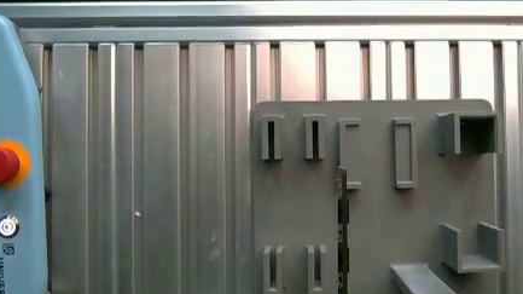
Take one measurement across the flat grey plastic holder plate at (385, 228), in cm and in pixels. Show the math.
Actual size: about 20.0 cm
Opposite edges: (255, 233), (497, 227)
Apparent size = sqrt((497 - 255)^2 + (233 - 227)^2) = 242 px
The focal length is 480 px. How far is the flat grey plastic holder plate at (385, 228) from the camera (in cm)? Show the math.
Depth = focal length * actual size / apparent size = 480 * 20.0 / 242 = 39.7 cm
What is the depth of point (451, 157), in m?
0.41
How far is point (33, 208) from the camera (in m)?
0.38
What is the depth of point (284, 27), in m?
0.42
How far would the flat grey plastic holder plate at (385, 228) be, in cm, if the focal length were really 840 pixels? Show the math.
Depth = focal length * actual size / apparent size = 840 * 20.0 / 242 = 69.4 cm
